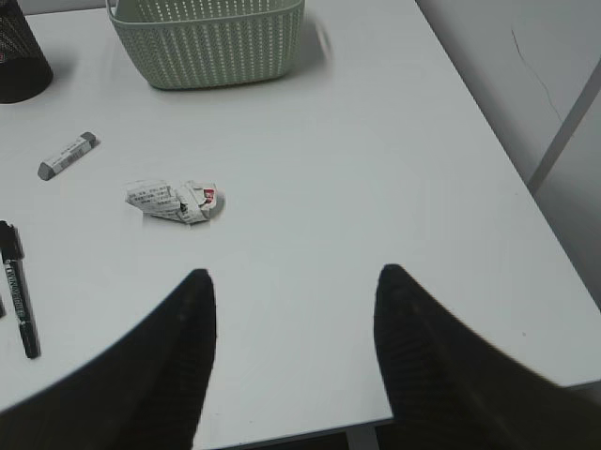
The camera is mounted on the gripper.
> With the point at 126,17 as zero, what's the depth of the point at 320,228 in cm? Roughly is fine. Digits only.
-11
